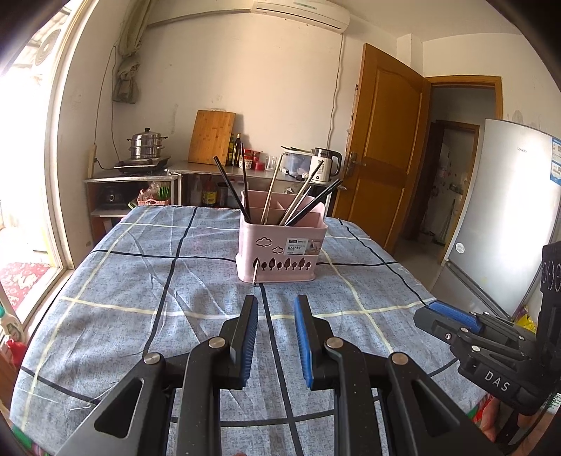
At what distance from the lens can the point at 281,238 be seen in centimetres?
35.5

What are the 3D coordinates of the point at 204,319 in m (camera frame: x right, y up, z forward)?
(-0.102, -0.103, 0.278)

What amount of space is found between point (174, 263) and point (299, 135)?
1.619 metres

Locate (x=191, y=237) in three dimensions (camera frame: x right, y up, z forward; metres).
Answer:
(-0.197, 0.017, 0.464)

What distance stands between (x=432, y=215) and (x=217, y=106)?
11.494 feet

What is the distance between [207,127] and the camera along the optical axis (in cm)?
142.1

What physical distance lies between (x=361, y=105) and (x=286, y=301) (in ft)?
5.115

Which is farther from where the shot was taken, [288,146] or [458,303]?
[288,146]

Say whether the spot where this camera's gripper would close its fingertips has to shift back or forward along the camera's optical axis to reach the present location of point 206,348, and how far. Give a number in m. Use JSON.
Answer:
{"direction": "back", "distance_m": 0.055}

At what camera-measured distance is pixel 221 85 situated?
4.317 ft

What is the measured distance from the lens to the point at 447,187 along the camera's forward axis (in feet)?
9.169

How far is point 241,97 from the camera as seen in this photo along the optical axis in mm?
1399

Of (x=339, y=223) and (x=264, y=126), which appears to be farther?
(x=264, y=126)

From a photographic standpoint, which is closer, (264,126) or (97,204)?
(97,204)

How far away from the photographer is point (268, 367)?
0.751ft

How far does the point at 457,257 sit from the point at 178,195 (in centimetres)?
161.4

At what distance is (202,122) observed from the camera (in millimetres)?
1400

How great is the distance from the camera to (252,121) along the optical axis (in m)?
1.512

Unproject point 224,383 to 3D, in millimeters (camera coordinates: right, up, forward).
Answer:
(-19, -50, 65)

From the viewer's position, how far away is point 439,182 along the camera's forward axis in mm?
2721

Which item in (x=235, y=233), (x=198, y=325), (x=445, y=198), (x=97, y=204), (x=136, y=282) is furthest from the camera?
(x=445, y=198)

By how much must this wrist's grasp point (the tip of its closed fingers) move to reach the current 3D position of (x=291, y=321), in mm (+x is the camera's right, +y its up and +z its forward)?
(21, -76, 173)

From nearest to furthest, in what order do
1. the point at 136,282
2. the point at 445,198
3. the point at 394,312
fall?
the point at 136,282
the point at 394,312
the point at 445,198

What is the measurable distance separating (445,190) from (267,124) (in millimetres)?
3248

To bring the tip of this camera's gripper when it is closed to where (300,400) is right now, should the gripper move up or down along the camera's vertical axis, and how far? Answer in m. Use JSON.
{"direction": "down", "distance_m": 0.136}

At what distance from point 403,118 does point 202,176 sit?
1.695 meters

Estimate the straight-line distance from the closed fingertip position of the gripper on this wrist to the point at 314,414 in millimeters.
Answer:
160
